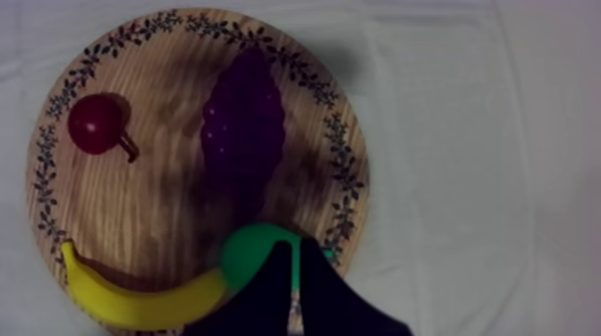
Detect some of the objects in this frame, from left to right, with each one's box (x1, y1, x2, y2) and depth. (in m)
round wooden board: [27, 9, 368, 290]; 0.268 m
yellow toy banana: [61, 242, 226, 331]; 0.225 m
red toy cherry: [68, 94, 138, 163]; 0.221 m
purple toy grapes: [200, 47, 285, 222]; 0.242 m
green toy fruit: [220, 223, 301, 292]; 0.243 m

